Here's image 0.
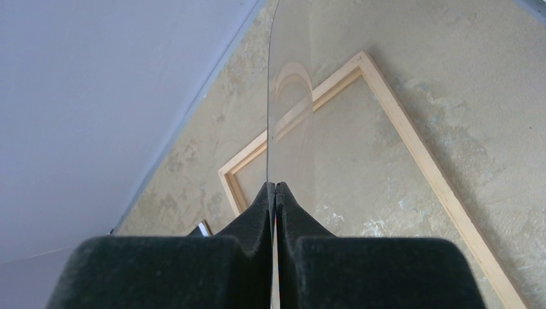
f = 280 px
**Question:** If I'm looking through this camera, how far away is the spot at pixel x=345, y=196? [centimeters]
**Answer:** 39.9

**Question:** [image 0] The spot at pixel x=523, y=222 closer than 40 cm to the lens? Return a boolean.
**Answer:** true

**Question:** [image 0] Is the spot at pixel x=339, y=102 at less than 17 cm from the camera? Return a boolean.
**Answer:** false

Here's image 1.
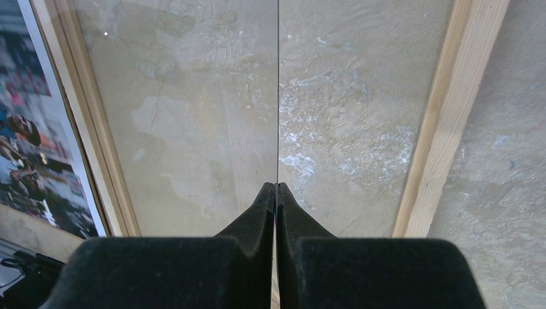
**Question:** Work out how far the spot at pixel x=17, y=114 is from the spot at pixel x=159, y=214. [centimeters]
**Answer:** 22.0

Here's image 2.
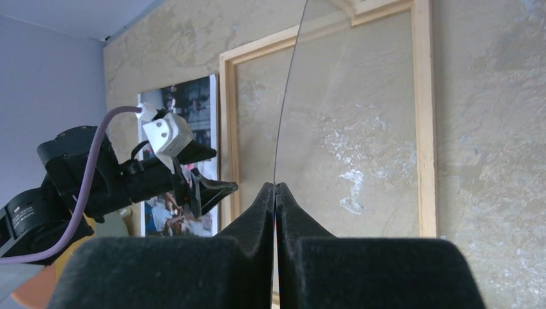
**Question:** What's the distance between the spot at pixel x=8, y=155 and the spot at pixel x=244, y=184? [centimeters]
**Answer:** 63.9

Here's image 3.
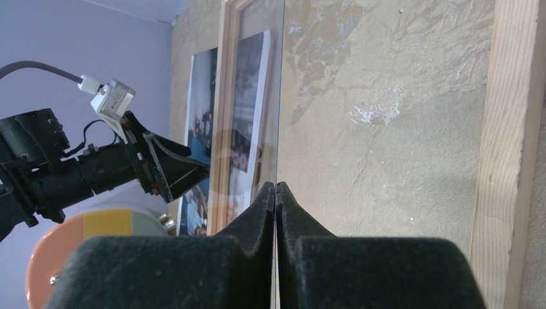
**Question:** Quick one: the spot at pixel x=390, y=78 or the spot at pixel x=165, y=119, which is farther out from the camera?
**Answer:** spot at pixel x=165, y=119

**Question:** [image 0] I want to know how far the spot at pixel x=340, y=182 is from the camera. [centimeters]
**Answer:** 40.1

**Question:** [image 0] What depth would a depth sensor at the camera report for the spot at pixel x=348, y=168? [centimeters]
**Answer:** 39.3

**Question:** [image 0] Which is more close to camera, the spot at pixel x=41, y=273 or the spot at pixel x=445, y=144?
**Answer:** spot at pixel x=445, y=144

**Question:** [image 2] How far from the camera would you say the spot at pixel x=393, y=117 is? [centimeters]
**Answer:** 34.3

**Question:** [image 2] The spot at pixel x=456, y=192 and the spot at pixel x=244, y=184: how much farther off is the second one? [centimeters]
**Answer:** 19.3

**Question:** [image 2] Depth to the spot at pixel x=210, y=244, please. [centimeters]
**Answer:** 3.4

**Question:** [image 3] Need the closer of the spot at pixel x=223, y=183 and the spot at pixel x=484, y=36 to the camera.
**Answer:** spot at pixel x=484, y=36

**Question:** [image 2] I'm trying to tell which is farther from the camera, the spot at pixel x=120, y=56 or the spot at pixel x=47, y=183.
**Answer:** spot at pixel x=120, y=56

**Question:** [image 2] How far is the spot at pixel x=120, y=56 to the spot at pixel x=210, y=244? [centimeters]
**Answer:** 90.2

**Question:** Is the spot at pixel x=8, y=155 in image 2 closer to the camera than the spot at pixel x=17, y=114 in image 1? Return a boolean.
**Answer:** false

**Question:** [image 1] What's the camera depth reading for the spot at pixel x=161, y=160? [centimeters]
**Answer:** 29.0

